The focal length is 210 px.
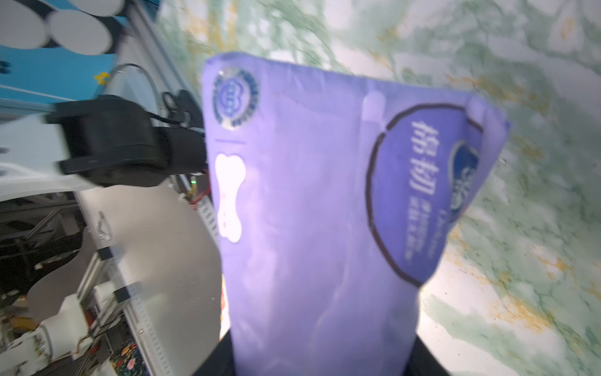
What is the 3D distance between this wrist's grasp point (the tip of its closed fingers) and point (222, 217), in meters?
0.061

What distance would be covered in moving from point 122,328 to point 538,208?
832mm

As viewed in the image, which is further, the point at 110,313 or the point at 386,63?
the point at 110,313

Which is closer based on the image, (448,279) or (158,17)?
(448,279)

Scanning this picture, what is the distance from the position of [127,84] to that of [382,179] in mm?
539

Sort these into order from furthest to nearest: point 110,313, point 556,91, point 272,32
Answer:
point 110,313
point 272,32
point 556,91

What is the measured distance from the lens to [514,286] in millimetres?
178

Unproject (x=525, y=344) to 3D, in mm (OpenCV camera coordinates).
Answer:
(182, 128, 179)

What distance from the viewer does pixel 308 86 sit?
5.3 centimetres

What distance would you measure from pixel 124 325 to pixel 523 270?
2.599 feet

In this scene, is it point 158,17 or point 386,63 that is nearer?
point 386,63

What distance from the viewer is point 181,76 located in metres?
0.333

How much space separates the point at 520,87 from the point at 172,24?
0.448m

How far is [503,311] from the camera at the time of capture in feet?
0.602

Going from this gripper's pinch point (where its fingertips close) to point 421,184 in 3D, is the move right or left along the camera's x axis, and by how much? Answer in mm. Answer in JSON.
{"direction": "right", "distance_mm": 27}

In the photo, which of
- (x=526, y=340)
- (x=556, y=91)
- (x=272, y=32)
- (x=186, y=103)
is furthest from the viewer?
(x=186, y=103)

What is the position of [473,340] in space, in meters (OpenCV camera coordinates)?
(0.149, 0.136, 0.196)

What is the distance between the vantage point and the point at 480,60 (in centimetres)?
17.2

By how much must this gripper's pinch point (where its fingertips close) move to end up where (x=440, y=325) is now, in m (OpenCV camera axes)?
(0.125, 0.079, 0.111)

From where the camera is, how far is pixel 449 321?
203 millimetres

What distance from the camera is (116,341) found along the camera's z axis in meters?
0.570

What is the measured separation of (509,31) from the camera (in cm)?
16.3

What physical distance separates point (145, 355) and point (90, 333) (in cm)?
26.3

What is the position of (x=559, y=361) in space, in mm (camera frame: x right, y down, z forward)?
(201, 136, 171)

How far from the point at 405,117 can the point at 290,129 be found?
29mm

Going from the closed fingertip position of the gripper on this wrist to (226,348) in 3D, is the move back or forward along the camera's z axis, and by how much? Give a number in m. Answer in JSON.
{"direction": "back", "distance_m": 0.032}

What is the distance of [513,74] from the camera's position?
0.164m
